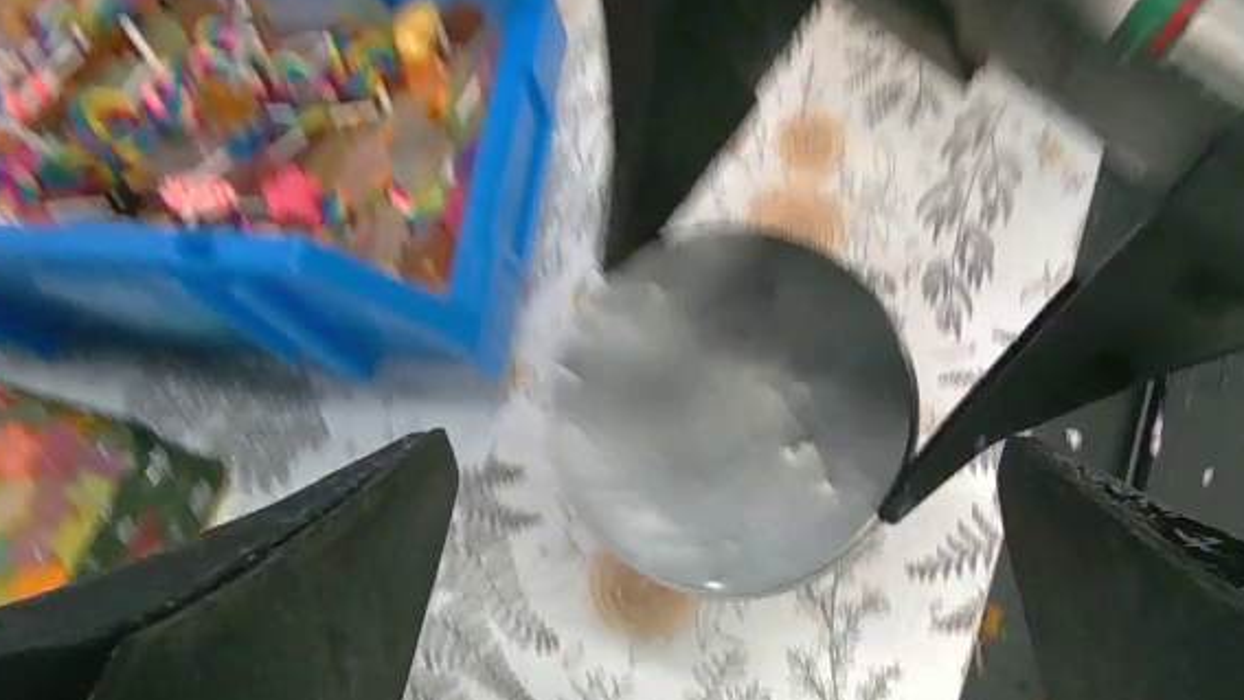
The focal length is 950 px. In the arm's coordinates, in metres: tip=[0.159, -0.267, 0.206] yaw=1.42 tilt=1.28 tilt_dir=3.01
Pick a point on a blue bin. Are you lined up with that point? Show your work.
Blue bin: pixel (44, 290)
Where the gripper would land if lowered vertically: (739, 535)
Offset right in the picture: about -0.240 m
Offset up in the picture: about 0.099 m
Picture right, in the arm's axes = (cos(yaw), sin(yaw)) = (cos(1.42), sin(1.42)) = (0.150, 0.989)
Picture up, in the arm's axes = (-sin(yaw), cos(yaw)) = (-0.989, 0.150)
Move = offset right * picture right + offset up * picture up = -0.240 * (0.150, 0.989) + 0.099 * (-0.989, 0.150) = (-0.134, -0.223) m
Target = tip + move = (0.159, -0.267) + (-0.134, -0.223) = (0.025, -0.490) m
Distance to move = sqrt((-0.134)^2 + (-0.223)^2) = 0.260 m
Lined up (within 0.02 m)? 0.260 >= 0.02, so no
